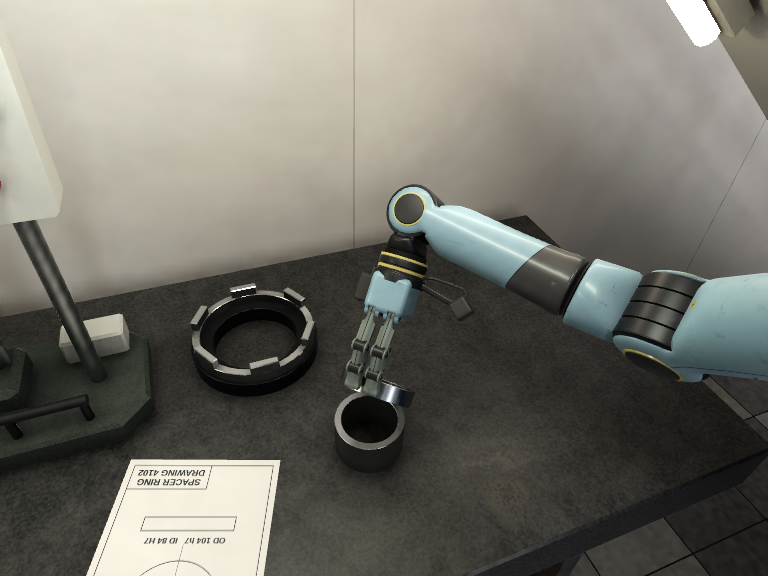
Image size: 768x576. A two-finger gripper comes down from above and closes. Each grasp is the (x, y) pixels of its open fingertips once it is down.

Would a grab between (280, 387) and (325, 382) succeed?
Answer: No

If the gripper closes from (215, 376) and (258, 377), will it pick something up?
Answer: No

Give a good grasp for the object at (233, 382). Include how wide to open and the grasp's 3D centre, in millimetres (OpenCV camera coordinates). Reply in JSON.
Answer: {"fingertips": [[279, 356], [322, 353]], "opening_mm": 70, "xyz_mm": [-135, 110, 863]}

